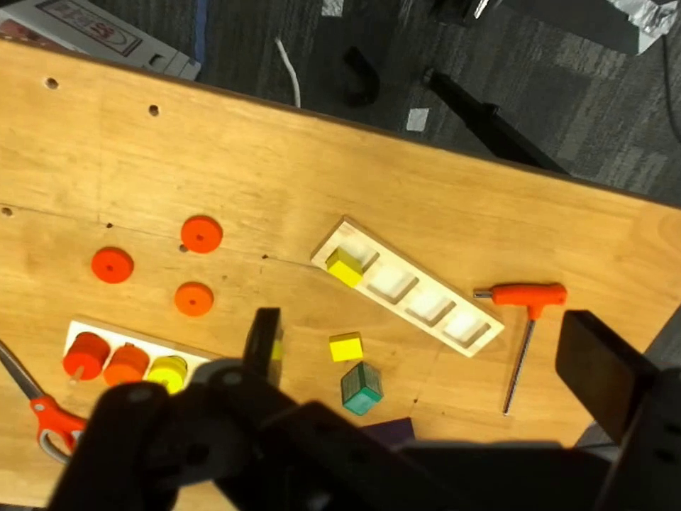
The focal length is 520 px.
camera distance pixel (582,73) minus pixel (75,212) (feet)	2.8
camera distance pixel (608,50) minus pixel (83,423) (feet)	2.3
camera distance pixel (473,35) minus pixel (73,167) (feet)	2.6
measured depth of pixel (198,41) (feet)	4.0
pixel (83,423) to pixel (198,41) straight line (feet)	3.0
estimated 3D distance, pixel (75,212) to pixel (582,73) (feet)	4.2
